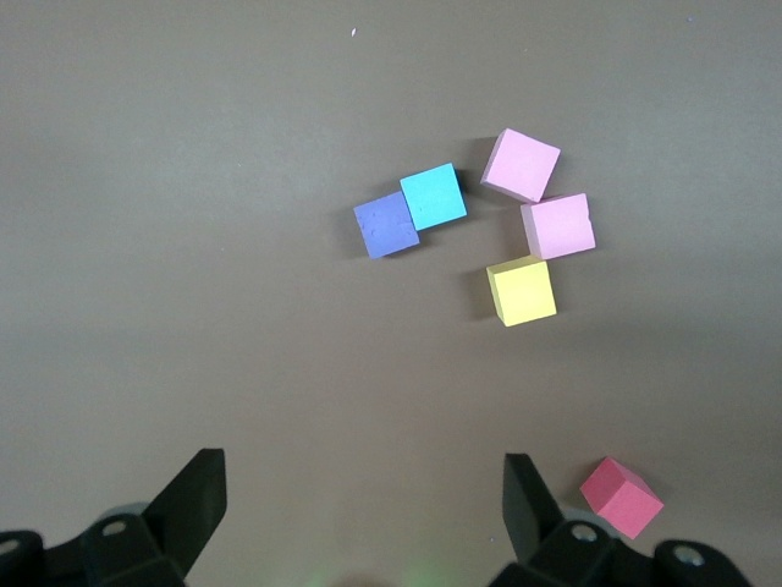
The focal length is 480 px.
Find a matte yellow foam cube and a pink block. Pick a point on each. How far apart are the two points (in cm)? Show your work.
Matte yellow foam cube: pixel (519, 281), depth ≈ 53.7 cm
Pink block: pixel (522, 162), depth ≈ 51.2 cm
Offset in the image plane ≈ 12.9 cm
Depth offset = 53.7 - 51.2 = 2.5 cm
Total distance = √(offset in the image plane² + depth offset²) = √(12.9² + 2.5²) = 13.1 cm
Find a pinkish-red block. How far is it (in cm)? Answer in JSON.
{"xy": [617, 494], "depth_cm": 57.9}
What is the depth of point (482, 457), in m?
0.643
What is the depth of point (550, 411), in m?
0.626
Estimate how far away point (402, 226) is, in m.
0.532
